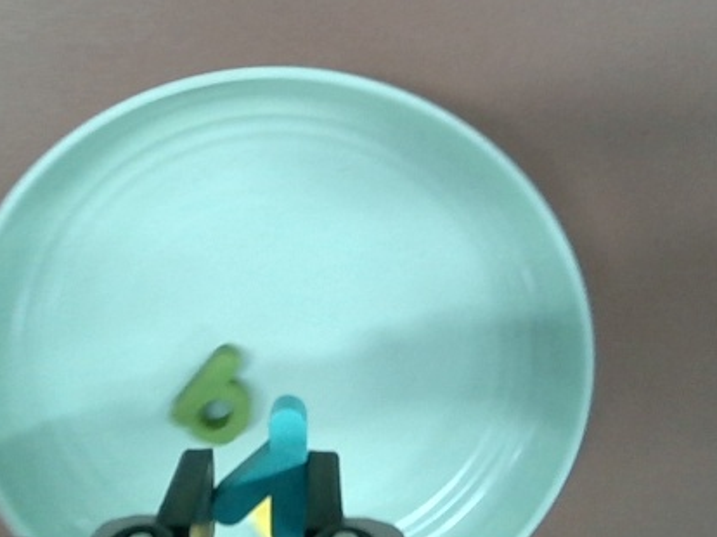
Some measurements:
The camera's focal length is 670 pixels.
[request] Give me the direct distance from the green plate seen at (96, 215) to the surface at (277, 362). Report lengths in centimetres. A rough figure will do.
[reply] 8
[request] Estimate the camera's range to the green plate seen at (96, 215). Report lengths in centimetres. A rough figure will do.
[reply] 20
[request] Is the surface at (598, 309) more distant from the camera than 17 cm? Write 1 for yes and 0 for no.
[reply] 1
